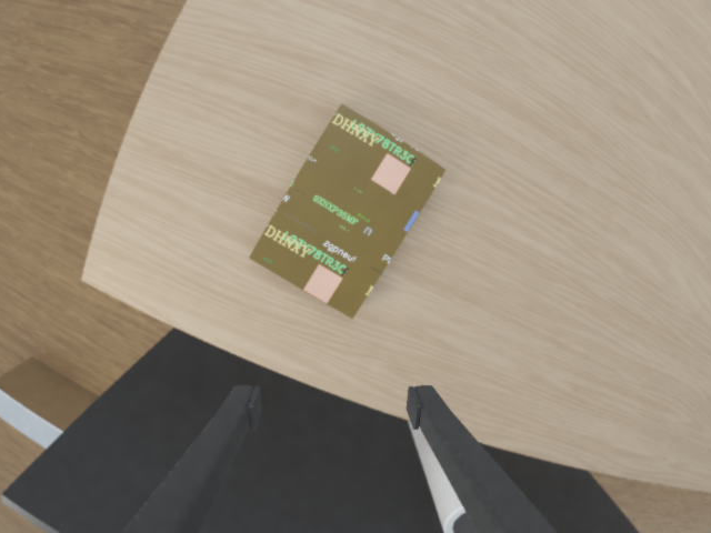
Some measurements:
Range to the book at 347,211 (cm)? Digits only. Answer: 41.4
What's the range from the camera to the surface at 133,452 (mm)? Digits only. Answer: 560
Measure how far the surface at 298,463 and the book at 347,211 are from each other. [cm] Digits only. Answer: 58.8
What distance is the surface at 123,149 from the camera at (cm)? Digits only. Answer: 40.1
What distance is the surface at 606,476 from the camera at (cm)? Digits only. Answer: 167.7
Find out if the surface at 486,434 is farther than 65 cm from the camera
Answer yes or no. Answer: no
